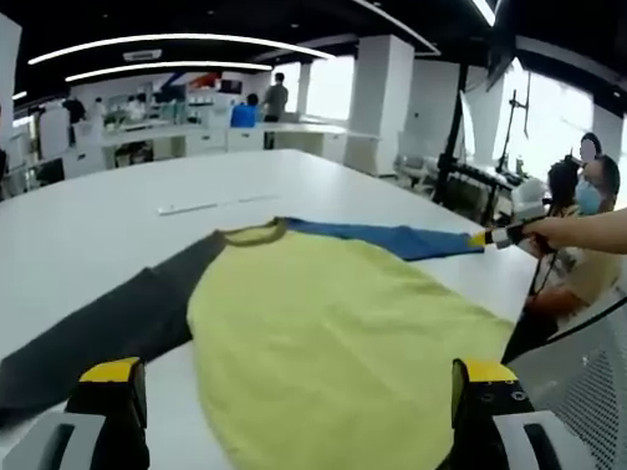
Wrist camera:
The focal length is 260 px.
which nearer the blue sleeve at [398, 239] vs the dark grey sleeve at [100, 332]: the dark grey sleeve
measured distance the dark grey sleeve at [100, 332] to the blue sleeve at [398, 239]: 500 millimeters
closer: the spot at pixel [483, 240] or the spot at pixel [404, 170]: the spot at pixel [483, 240]
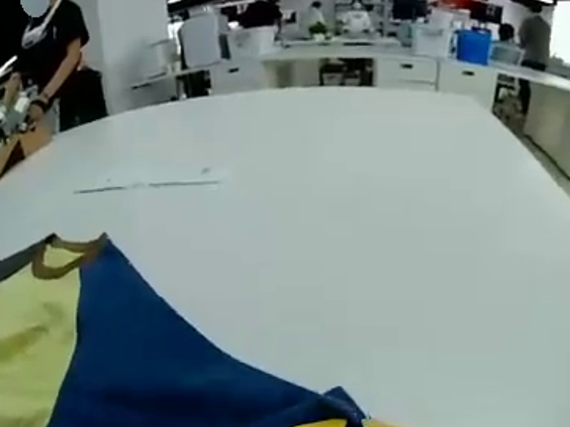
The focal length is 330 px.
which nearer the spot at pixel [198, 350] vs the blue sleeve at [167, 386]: the blue sleeve at [167, 386]
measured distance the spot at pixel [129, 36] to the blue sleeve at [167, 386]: 3300 millimeters
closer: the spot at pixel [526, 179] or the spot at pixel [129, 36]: the spot at pixel [526, 179]
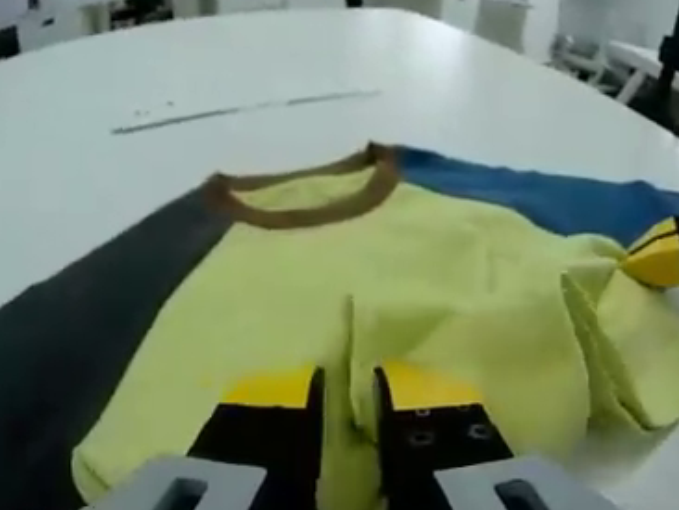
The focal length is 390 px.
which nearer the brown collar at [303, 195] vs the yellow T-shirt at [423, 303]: the yellow T-shirt
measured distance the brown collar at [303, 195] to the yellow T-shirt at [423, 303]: 113 millimeters
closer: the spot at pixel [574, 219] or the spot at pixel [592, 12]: the spot at pixel [574, 219]
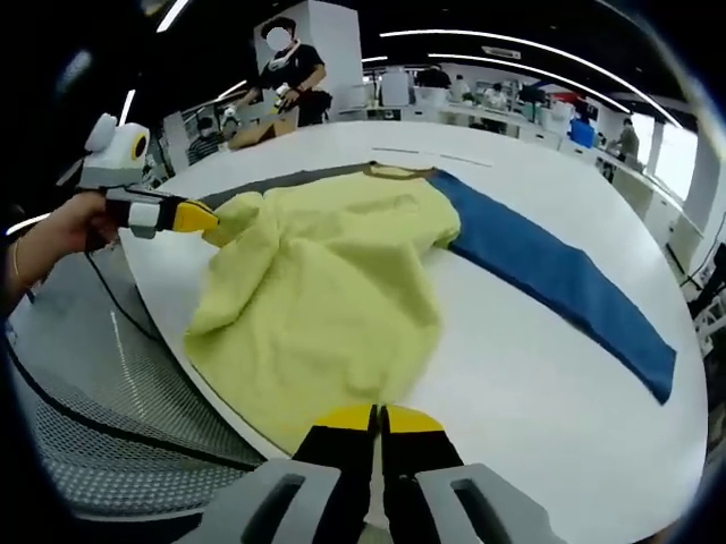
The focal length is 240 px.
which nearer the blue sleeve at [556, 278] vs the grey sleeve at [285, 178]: the blue sleeve
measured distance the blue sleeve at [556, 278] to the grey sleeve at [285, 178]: 484 millimeters
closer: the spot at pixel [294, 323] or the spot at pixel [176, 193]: the spot at pixel [294, 323]
